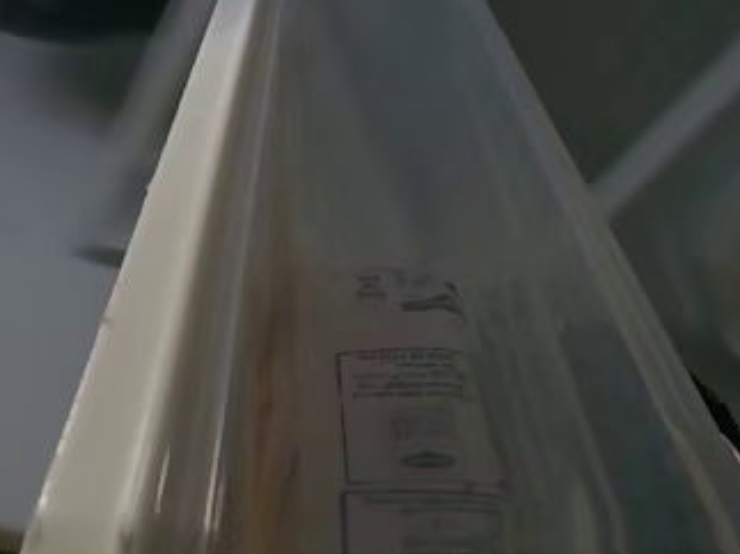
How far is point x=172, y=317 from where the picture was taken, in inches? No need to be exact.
Close to 3 inches.

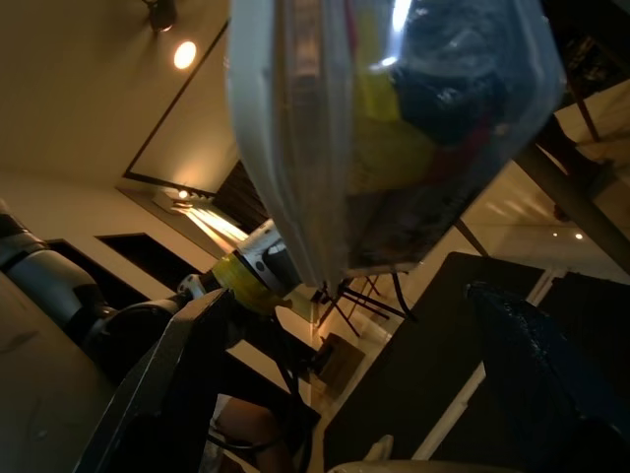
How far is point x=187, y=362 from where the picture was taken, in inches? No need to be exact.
Close to 3 inches.

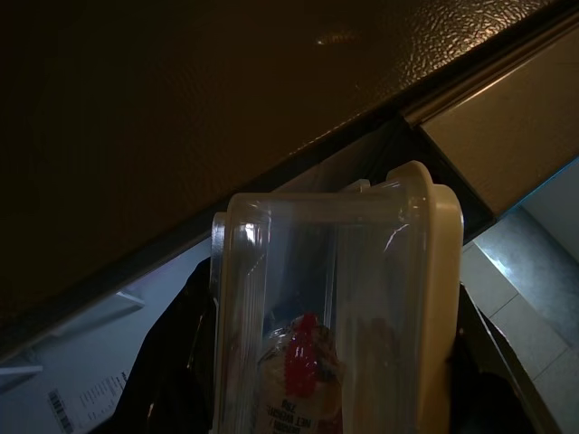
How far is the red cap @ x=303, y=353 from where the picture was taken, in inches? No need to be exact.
Close to 3 inches.

